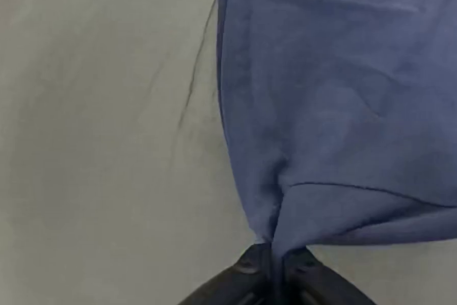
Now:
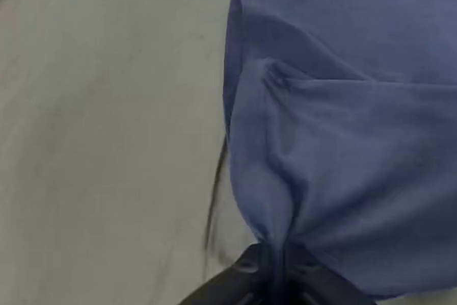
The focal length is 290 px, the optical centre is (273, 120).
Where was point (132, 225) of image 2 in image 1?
[149, 31]
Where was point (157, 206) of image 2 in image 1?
[168, 20]
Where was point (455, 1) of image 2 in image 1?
out of view
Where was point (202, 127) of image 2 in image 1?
out of view
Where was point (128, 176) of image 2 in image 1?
[150, 6]
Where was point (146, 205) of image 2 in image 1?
[161, 19]
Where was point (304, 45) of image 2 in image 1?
out of view
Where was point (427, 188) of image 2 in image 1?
[352, 17]
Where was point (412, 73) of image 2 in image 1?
out of view
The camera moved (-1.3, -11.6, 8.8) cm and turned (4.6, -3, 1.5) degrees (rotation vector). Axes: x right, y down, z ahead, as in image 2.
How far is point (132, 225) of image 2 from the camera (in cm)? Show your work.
In image 1: (149, 31)
Lens distortion: too large to triangulate
Estimated depth ≈ 14.9 cm
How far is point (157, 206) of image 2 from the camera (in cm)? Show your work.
In image 1: (168, 20)
Lens distortion: too large to triangulate
Estimated depth ≈ 15.6 cm
